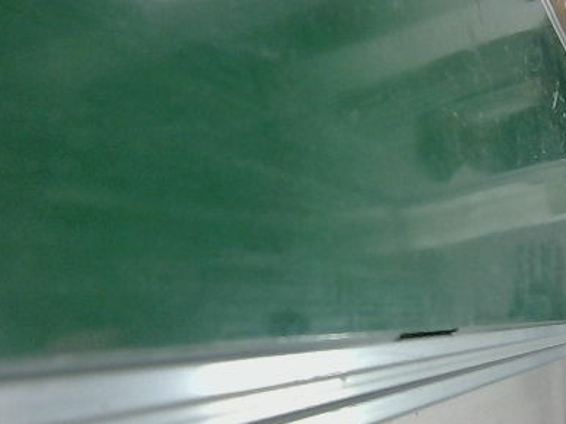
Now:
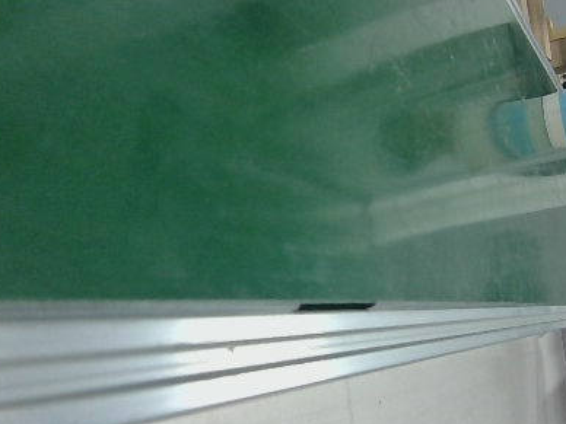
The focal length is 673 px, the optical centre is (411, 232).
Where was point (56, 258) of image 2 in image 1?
[209, 301]
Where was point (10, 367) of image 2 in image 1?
[177, 407]
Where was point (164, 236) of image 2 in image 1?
[290, 275]
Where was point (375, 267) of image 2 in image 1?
[452, 292]
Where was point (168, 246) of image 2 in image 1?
[293, 284]
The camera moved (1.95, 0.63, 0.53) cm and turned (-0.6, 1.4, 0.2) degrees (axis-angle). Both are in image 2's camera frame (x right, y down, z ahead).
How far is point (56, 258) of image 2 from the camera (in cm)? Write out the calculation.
In image 1: (209, 301)
Lens distortion: small
With the camera's turn undone = (209, 301) rotated by (0.6, -1.4, -0.2) degrees = (191, 295)
Disparity in x = 191 - 56 = 135 px
Pixels from centre = 191 - 411 = -220 px
Depth = (focal length * move right - pixels from centre * move ahead) / disparity = (673 * 1.95 - (-220) * 0.53) / 135 = (1312.35 - (-116.6)) / 135 = 1428.95 / 135 = 10.6 cm
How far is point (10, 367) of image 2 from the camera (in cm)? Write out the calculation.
In image 1: (177, 407)
Lens distortion: small
With the camera's turn undone = (177, 407) rotated by (0.6, -1.4, -0.2) degrees = (160, 402)
Disparity in x = 160 - 10 = 150 px
Pixels from centre = 160 - 411 = -251 px
Depth = (focal length * move right - pixels from centre * move ahead) / disparity = (673 * 1.95 - (-251) * 0.53) / 150 = (1312.35 - (-133.03)) / 150 = 1445.38 / 150 = 9.6 cm
